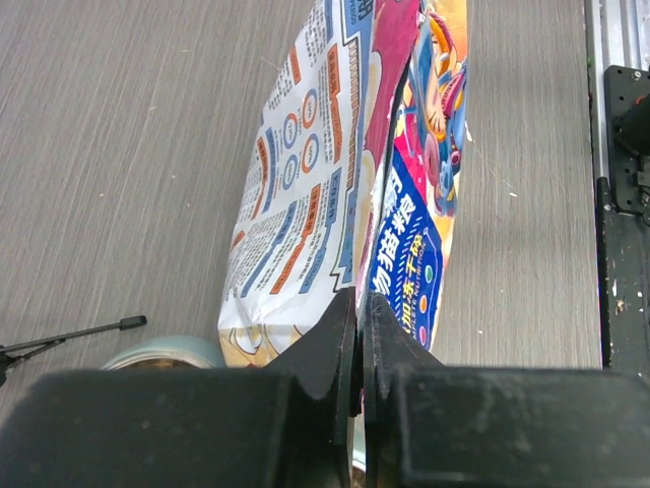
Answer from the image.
Going straight from the surface at [36, 153] to the surface at [90, 270] covers 0.14 m.
As far as I can tell, the surface at [502, 128] is 0.50 m from the camera.
Between the surface at [307, 223] and the surface at [192, 137], the one lying at greater depth is the surface at [192, 137].
Relative to the camera, the surface at [338, 332] sits at a depth of 0.10 m.
In this image, the depth of the surface at [36, 153] is roughly 0.47 m.
